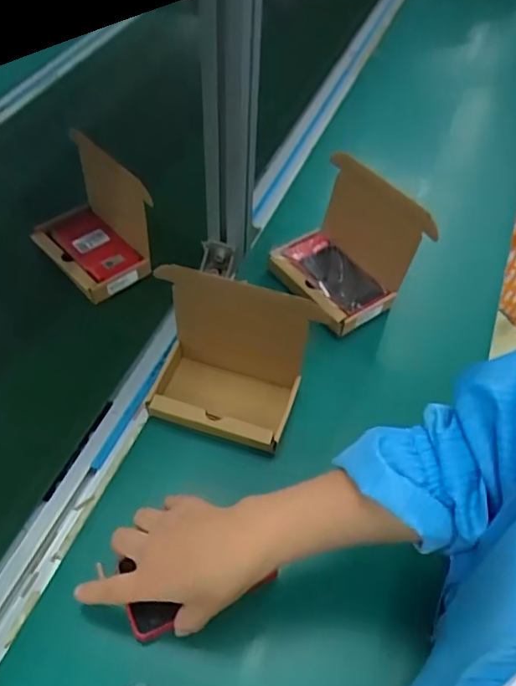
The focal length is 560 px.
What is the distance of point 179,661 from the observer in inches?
16.72

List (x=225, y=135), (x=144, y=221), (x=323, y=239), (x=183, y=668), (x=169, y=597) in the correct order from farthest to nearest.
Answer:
(x=323, y=239) → (x=144, y=221) → (x=225, y=135) → (x=183, y=668) → (x=169, y=597)

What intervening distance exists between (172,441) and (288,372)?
0.134 metres

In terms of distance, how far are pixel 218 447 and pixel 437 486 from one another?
0.802 feet

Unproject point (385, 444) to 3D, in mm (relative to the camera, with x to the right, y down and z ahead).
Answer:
(82, 65, 360)

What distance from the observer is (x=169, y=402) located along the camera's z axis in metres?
0.536

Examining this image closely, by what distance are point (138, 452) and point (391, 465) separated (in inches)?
10.82

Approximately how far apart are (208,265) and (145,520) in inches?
13.53

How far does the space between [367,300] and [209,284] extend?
21.1cm

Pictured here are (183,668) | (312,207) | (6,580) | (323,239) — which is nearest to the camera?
(183,668)

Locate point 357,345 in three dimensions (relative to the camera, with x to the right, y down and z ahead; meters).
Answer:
(0.120, 0.003, 0.678)

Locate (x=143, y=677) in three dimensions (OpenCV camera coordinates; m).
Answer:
(-0.085, 0.248, 0.416)

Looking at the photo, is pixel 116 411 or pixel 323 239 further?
pixel 323 239

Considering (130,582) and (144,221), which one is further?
(144,221)

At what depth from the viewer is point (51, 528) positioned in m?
0.495

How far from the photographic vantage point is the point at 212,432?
0.535 meters

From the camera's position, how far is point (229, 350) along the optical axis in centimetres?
57.4

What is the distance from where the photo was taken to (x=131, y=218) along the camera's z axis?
641 millimetres

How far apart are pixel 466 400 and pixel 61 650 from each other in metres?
0.353

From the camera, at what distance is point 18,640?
1.425 ft

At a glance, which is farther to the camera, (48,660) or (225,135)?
(225,135)

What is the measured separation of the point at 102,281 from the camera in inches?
25.67

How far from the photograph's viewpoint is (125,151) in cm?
66.5
